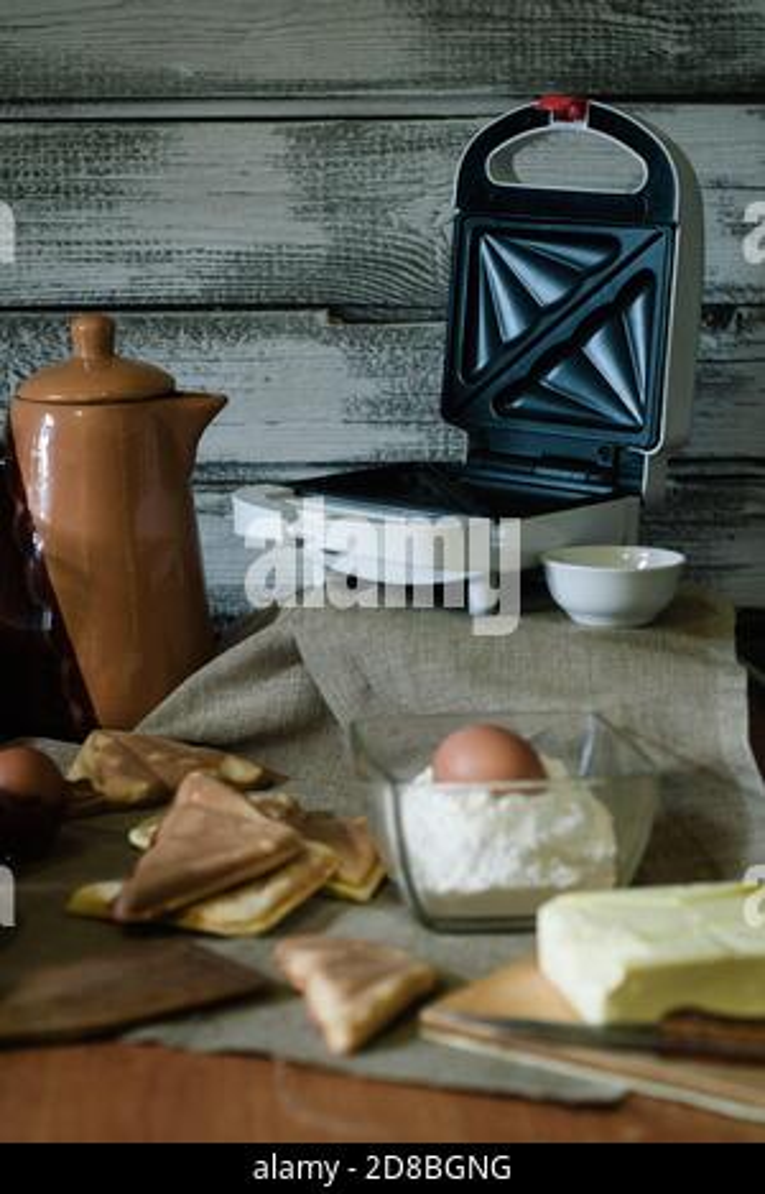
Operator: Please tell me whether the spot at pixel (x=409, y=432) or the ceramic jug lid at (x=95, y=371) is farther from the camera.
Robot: the spot at pixel (x=409, y=432)
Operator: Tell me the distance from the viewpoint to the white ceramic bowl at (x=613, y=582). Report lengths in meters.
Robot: 1.53 m
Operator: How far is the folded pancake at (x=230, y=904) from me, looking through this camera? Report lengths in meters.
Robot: 1.35 m
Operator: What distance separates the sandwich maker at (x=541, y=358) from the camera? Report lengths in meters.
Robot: 1.70 m
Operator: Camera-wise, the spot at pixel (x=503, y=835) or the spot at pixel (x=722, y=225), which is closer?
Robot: the spot at pixel (x=503, y=835)
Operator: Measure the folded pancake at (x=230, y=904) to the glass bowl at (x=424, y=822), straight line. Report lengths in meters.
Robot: 0.11 m
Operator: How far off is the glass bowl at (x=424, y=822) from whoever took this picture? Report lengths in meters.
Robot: 1.33 m
